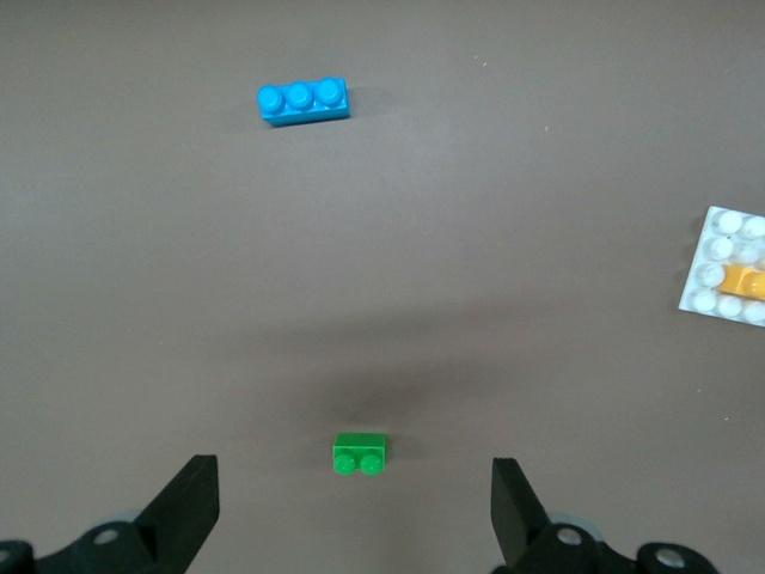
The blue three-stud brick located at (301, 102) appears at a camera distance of 47.6cm.
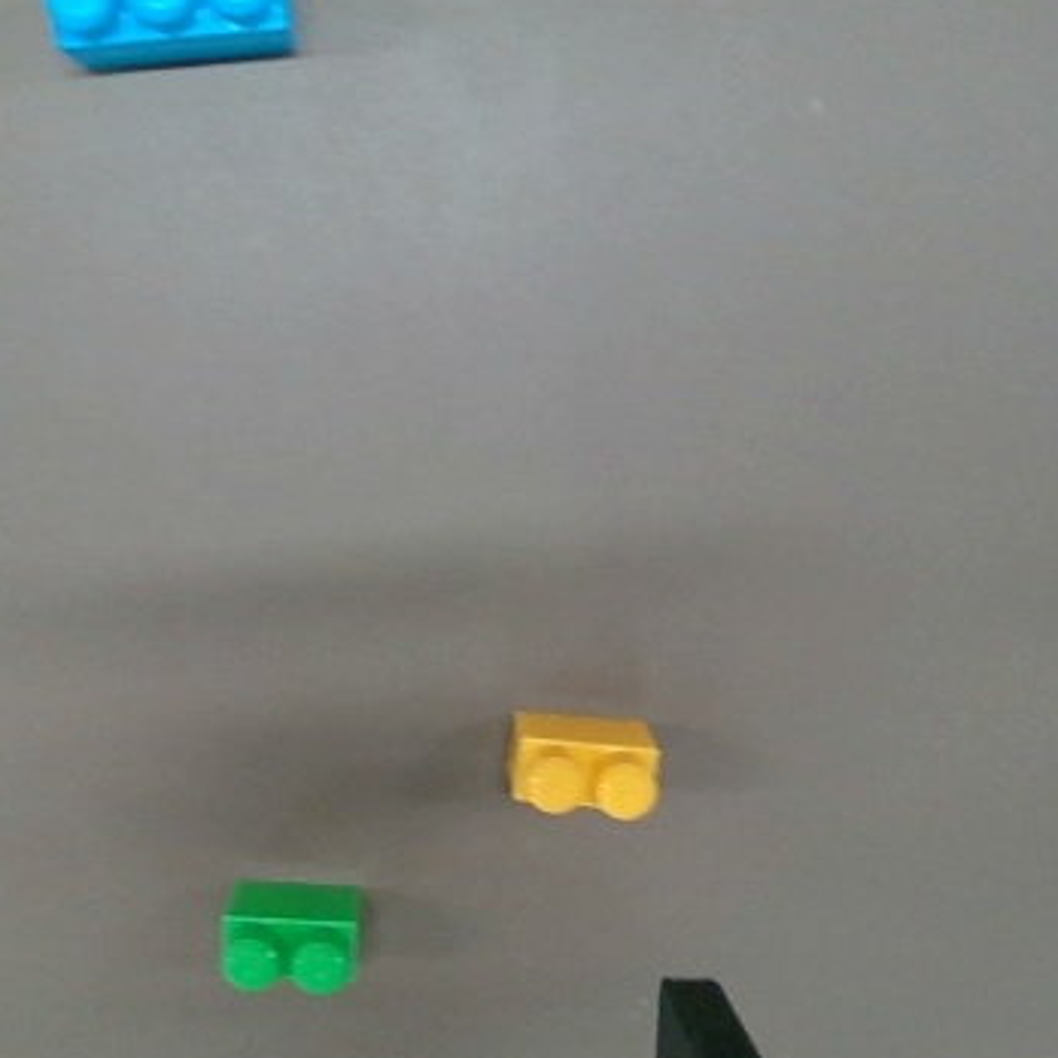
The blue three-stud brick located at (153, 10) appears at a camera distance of 45.0cm.
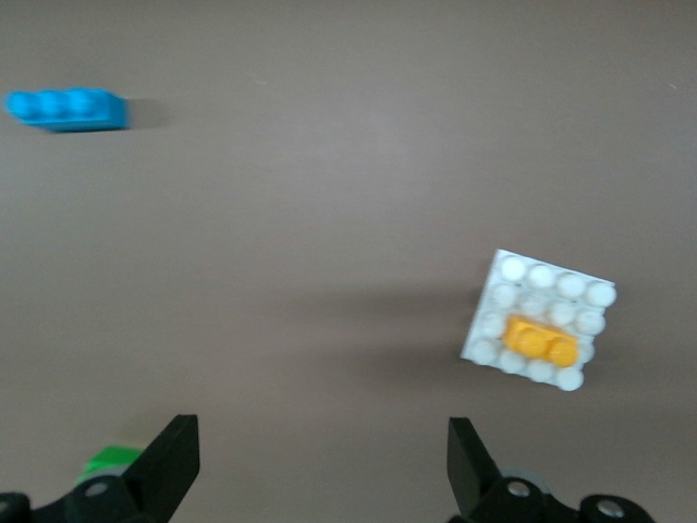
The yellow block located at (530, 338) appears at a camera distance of 42.0cm.
